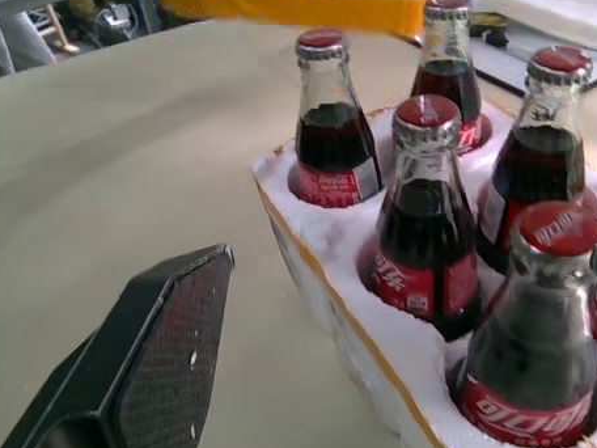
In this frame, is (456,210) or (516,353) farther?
(456,210)

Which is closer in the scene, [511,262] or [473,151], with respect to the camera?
[511,262]

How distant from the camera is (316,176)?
0.299 m

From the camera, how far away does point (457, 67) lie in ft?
1.011

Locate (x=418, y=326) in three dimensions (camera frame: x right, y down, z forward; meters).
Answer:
(0.055, 0.047, 0.230)

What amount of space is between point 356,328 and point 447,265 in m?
0.051

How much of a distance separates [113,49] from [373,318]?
69.5 centimetres

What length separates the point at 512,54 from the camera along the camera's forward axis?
586mm

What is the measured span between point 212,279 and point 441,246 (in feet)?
0.522

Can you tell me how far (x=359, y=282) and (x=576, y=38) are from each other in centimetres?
47.6

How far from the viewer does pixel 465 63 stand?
0.310 m

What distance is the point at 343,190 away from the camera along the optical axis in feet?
0.984

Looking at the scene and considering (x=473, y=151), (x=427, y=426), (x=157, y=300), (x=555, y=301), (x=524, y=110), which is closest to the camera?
(x=157, y=300)

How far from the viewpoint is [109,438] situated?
5.8 cm

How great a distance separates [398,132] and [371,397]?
0.155 metres

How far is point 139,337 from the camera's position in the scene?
66mm

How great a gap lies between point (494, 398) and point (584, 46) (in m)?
0.526

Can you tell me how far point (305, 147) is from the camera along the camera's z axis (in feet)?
0.970

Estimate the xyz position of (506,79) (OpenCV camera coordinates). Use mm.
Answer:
(227, -158, 548)

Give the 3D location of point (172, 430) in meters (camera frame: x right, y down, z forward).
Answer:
(-0.017, 0.028, 0.071)

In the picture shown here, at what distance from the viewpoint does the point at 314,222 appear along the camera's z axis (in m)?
0.295

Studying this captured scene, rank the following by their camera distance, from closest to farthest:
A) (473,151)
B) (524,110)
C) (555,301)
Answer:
(555,301) < (524,110) < (473,151)

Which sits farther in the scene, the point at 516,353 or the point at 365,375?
the point at 365,375
